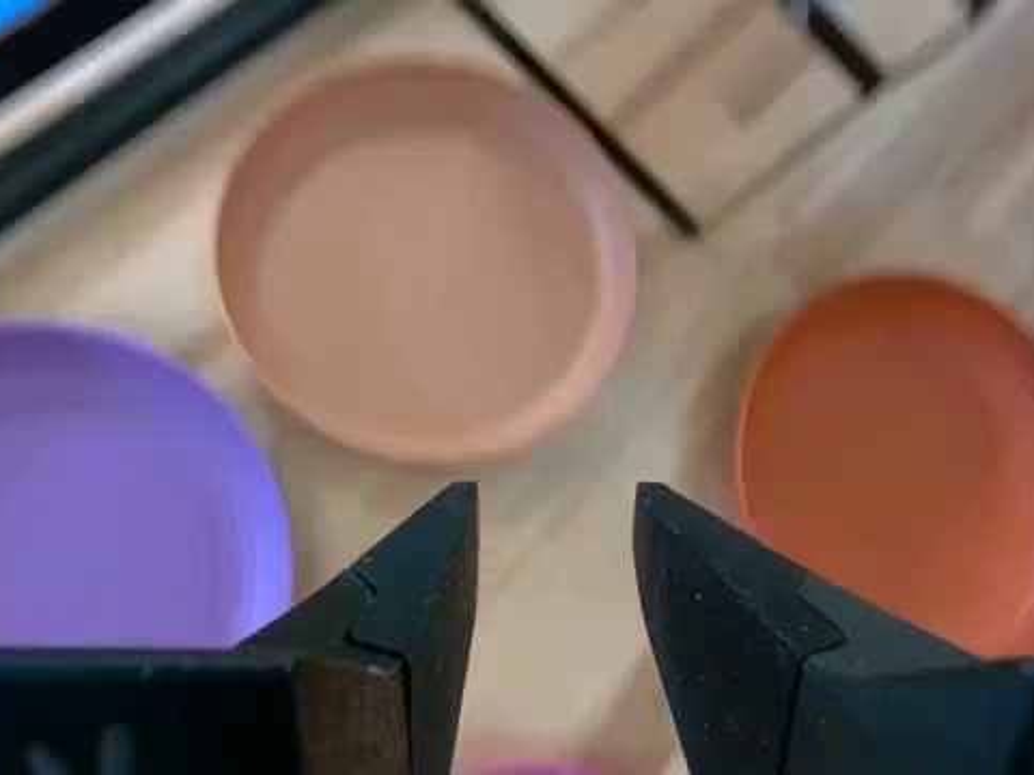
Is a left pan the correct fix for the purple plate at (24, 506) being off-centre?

yes

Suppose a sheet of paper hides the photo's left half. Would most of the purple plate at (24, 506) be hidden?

yes

